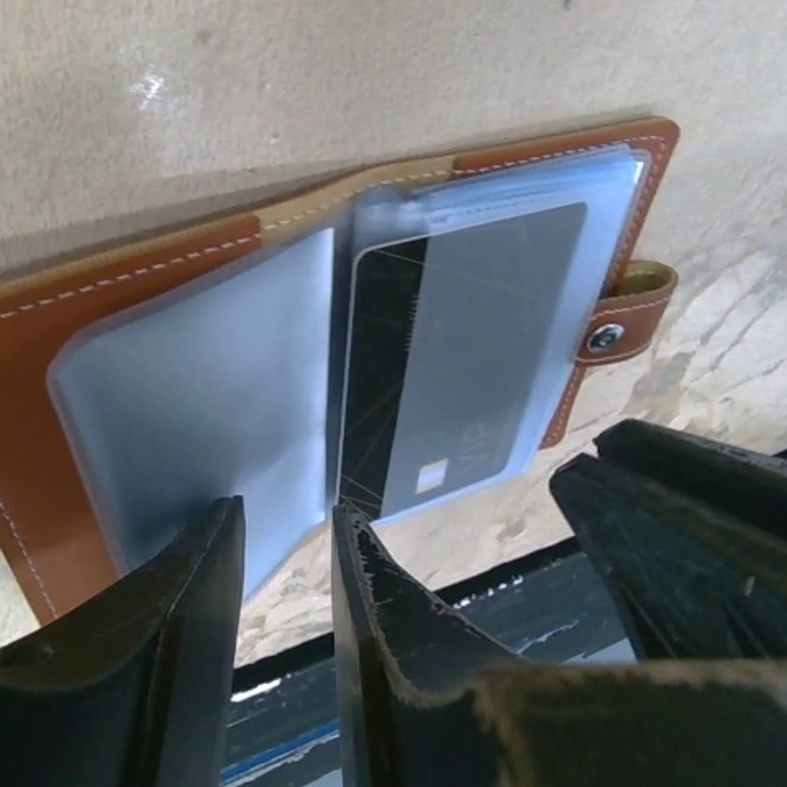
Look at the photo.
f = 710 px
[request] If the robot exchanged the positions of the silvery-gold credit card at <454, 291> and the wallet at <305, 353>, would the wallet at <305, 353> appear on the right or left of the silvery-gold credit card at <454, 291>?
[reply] right
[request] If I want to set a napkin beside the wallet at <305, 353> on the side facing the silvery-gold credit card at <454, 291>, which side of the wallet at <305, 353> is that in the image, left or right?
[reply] right
